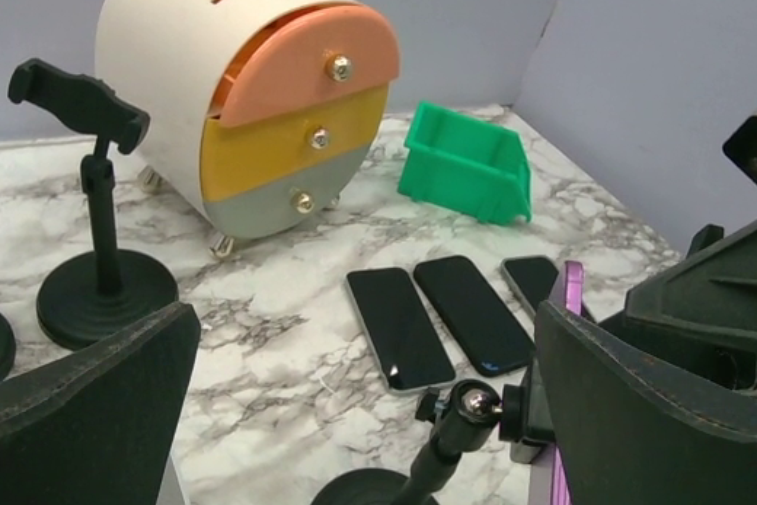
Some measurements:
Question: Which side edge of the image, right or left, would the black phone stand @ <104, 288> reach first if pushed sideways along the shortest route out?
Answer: left

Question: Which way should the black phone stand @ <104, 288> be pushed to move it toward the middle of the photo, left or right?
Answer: right

